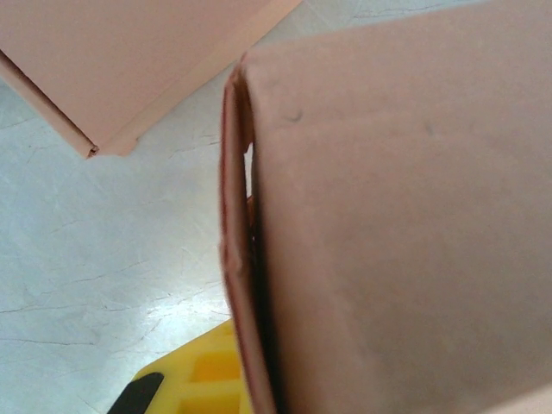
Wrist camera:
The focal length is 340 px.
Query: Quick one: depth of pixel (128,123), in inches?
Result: Approximately 5.5 in.
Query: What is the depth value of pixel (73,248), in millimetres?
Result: Approximately 188 mm.
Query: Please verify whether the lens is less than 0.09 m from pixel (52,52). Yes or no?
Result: No.
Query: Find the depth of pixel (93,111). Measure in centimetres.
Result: Approximately 13.5 cm.
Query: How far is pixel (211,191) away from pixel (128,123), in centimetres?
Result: Approximately 6.5 cm.
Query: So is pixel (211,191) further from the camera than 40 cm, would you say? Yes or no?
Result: No.
